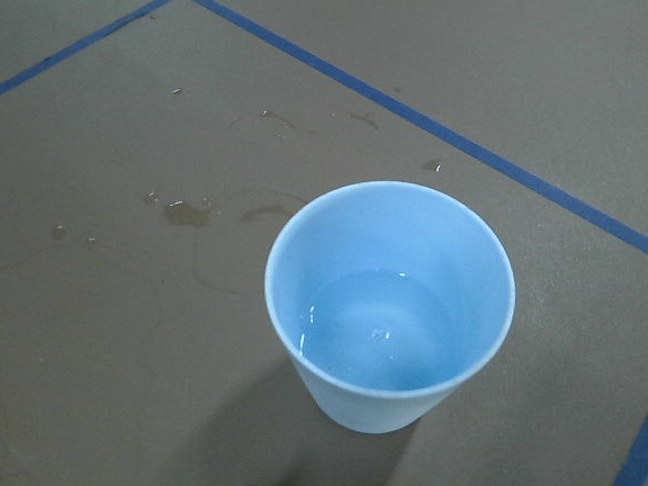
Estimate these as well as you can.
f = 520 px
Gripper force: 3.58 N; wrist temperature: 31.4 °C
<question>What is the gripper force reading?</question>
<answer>The gripper force reading is 3.58 N.</answer>
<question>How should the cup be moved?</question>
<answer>Grip it gently and keep it upright so the liquid inside doesn't spill.</answer>
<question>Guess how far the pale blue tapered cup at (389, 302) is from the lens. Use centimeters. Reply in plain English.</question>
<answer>22.6 cm.</answer>
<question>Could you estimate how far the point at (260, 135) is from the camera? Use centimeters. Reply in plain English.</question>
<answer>Depth: 31.0 cm.</answer>
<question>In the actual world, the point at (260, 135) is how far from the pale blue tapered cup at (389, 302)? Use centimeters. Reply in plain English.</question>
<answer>roughly 14.0 cm</answer>
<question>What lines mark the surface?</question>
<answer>Straight strips of blue tape run across the surface.</answer>
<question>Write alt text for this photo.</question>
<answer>A light blue cup holding clear liquid stands on a grey-brown surface with blue tape lines and scattered droplets.</answer>
